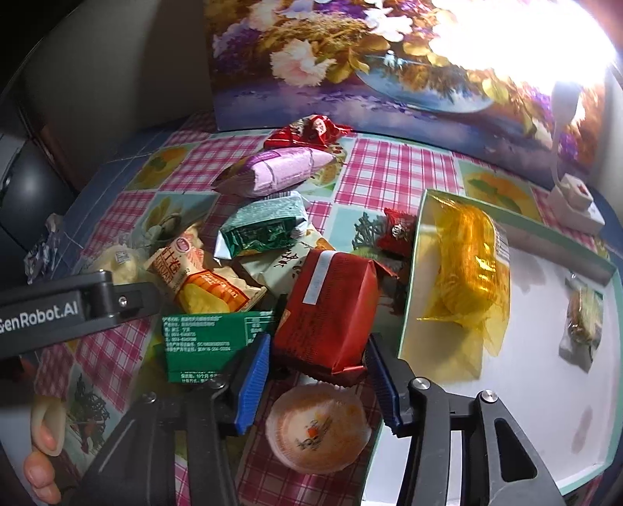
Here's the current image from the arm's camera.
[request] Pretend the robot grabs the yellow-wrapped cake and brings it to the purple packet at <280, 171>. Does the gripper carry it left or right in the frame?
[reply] Left.
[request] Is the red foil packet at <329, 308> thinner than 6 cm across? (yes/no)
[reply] Yes.
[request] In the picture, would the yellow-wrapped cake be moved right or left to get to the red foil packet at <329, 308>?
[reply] Left.
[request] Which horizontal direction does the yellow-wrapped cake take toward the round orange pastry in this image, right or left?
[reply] Left.
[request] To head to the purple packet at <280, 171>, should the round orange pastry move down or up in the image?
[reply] Up.
